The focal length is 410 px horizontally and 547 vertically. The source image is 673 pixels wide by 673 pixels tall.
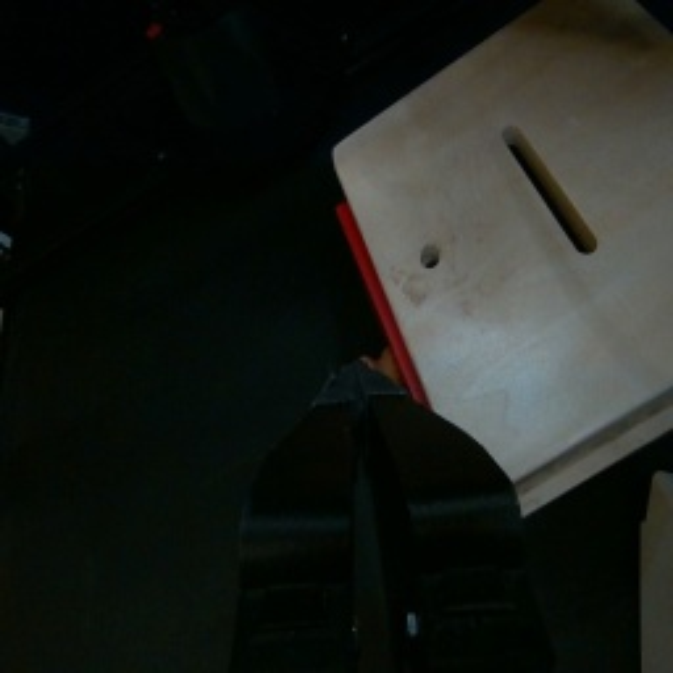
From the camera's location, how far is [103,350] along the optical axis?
403 mm

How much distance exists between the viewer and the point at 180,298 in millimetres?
397

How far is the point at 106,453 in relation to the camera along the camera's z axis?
359mm

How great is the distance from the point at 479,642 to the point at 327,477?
3.3 centimetres

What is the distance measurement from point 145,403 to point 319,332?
0.165 meters

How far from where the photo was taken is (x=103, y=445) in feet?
1.189

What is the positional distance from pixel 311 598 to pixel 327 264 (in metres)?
0.301

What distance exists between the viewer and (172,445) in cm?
34.1

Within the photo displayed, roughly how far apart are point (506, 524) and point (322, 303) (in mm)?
282

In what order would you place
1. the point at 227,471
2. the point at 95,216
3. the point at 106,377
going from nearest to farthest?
the point at 227,471 < the point at 106,377 < the point at 95,216

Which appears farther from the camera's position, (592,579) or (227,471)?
(227,471)

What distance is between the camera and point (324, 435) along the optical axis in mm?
97

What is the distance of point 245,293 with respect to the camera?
37.6cm

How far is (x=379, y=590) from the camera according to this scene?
25.1 cm

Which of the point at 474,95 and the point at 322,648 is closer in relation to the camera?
the point at 322,648

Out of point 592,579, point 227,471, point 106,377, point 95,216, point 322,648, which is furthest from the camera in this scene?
point 95,216

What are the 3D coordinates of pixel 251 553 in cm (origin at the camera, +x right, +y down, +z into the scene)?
(-1.5, 2.8, 7.1)

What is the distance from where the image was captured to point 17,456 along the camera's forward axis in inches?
15.28

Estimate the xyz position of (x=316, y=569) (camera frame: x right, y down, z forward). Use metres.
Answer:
(-0.004, 0.030, 0.071)

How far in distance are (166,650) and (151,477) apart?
0.326 ft

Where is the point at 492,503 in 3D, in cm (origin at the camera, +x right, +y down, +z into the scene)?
(2.7, 2.2, 7.3)

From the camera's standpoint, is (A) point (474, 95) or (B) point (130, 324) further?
(B) point (130, 324)

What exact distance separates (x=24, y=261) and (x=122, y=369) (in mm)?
212
